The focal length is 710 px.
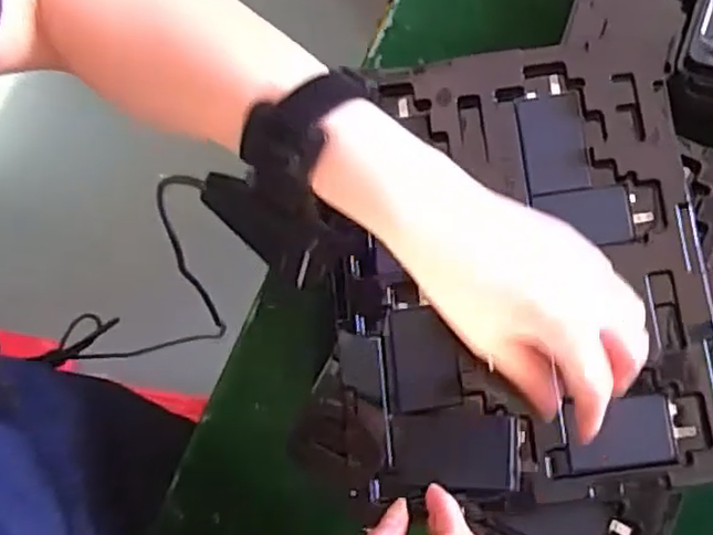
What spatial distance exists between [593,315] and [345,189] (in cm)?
12.5

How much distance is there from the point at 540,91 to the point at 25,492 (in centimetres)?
35.2

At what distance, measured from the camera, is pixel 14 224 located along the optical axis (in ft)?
2.90

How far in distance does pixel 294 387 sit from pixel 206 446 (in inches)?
2.69

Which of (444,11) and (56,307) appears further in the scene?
(56,307)

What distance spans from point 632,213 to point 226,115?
240 millimetres

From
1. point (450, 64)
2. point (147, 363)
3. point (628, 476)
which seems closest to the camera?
point (628, 476)

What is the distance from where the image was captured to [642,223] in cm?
40.8

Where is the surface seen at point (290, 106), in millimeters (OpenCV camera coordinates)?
(-26, -69, 310)

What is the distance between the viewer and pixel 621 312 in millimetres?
319

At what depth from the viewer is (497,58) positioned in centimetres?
44.3

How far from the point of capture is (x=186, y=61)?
328 millimetres

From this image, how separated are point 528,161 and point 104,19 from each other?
24.4cm

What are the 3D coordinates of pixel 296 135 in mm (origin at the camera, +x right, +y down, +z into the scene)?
(-23, -57, 309)

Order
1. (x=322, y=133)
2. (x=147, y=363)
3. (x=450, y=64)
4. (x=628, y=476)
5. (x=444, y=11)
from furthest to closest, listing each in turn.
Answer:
(x=147, y=363) > (x=444, y=11) > (x=450, y=64) > (x=628, y=476) > (x=322, y=133)

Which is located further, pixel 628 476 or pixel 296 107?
pixel 628 476

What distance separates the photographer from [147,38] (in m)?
0.33

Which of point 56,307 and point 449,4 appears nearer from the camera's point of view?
point 449,4

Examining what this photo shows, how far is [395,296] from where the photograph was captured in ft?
1.41

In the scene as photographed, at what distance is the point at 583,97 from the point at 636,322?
0.564ft

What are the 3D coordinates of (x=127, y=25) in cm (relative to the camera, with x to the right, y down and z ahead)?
(-9.5, -10.5, 32.7)

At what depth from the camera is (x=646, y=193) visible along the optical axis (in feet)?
1.34

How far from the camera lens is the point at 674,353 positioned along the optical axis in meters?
0.39
